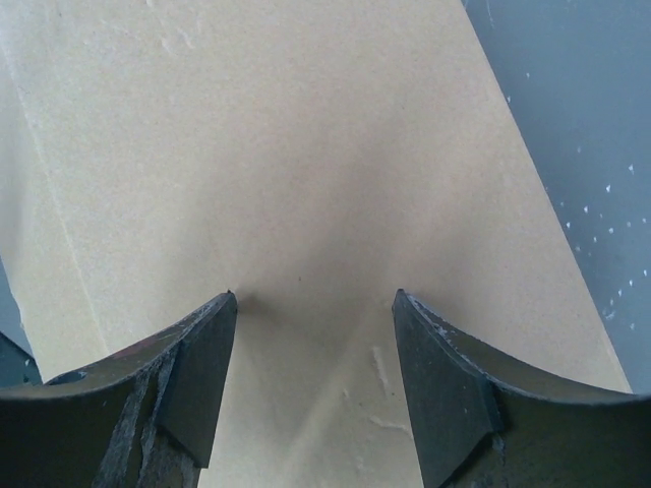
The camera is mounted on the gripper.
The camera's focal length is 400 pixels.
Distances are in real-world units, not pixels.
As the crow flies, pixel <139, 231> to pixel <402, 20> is 14.0 cm.
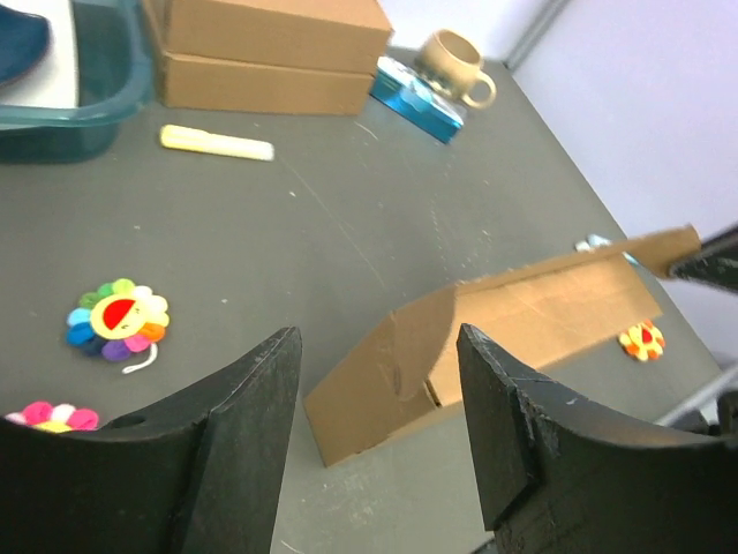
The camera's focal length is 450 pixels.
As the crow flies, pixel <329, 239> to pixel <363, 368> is 23.3 cm.
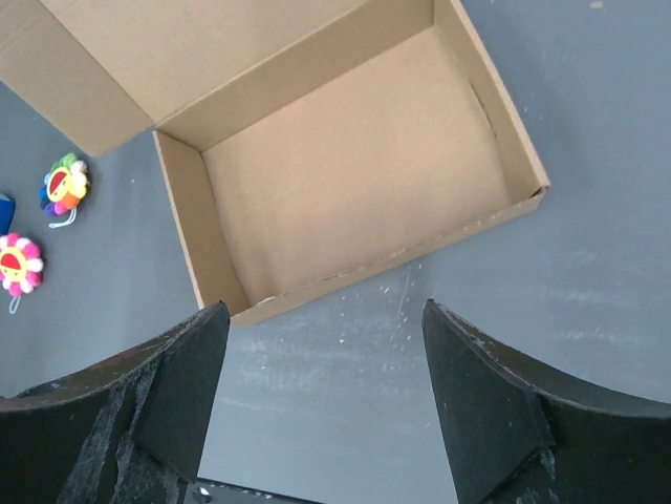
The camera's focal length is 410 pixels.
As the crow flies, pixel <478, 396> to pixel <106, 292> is 43.3 cm.
